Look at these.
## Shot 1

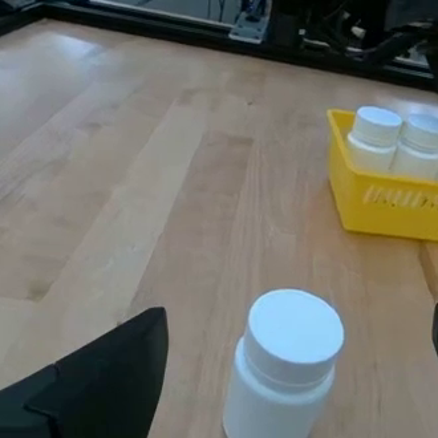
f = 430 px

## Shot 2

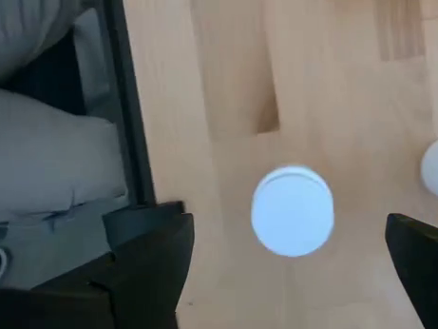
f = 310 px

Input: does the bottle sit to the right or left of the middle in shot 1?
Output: right
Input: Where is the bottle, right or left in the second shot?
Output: right
